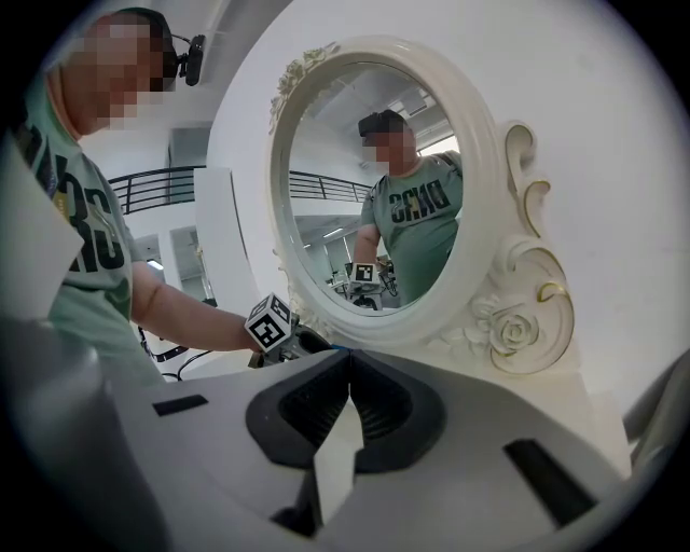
So how far away from us is pixel (x=478, y=331) in this picture (centimetres)?
=> Roughly 18.0 cm
Order pixel (x=230, y=284) and pixel (x=455, y=309) by distance to the camera: which is closest?
=> Pixel (x=455, y=309)
Could you estimate how far pixel (x=471, y=139) is from the camera (centimetres)?
=> Roughly 12.3 cm
Between pixel (x=458, y=290) and pixel (x=450, y=336), how far is it (centimetres)?
=> Roughly 8.2 cm
